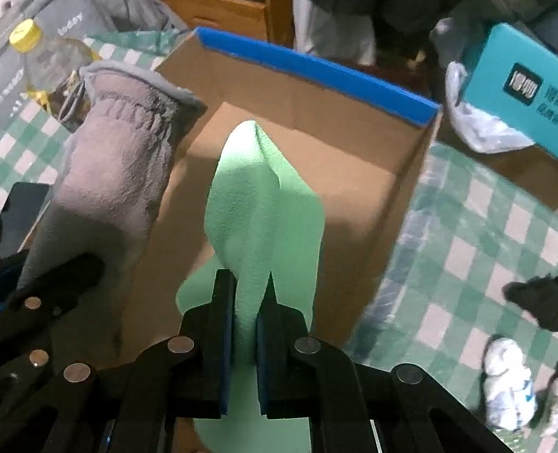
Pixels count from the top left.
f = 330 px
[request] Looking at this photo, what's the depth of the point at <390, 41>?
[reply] About 27.4in
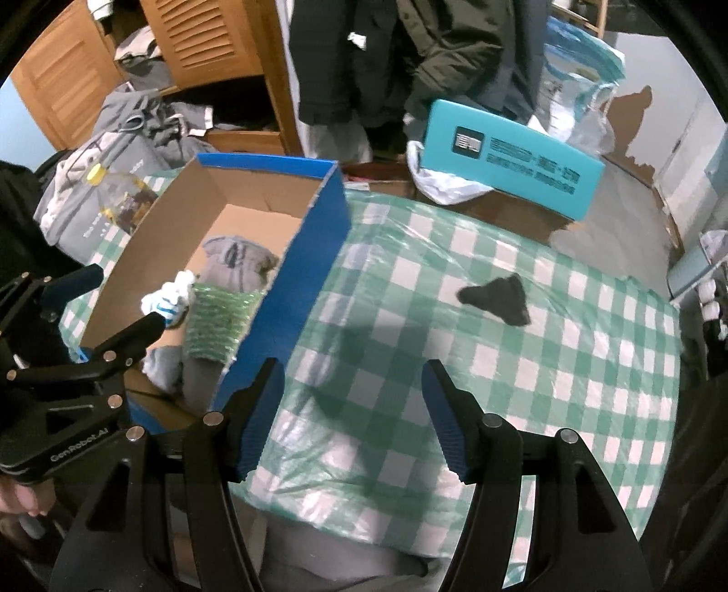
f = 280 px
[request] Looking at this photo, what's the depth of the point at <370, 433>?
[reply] About 10.2in
